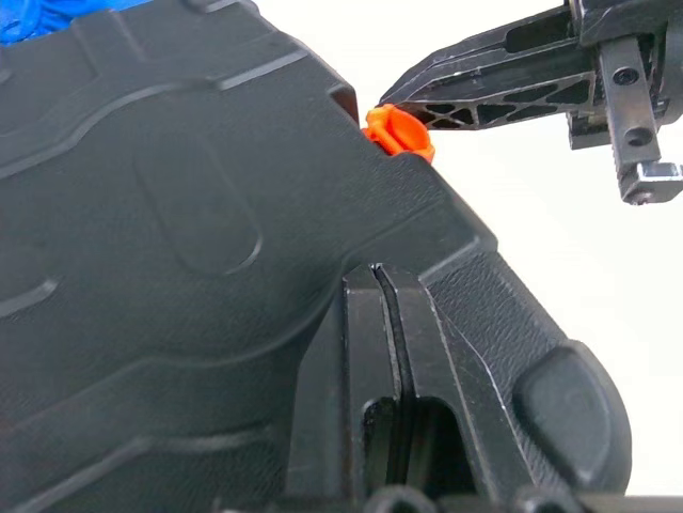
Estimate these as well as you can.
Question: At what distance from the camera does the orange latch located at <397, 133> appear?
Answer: About 139mm from the camera.

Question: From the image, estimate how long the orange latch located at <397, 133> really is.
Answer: I'd guess 27mm.

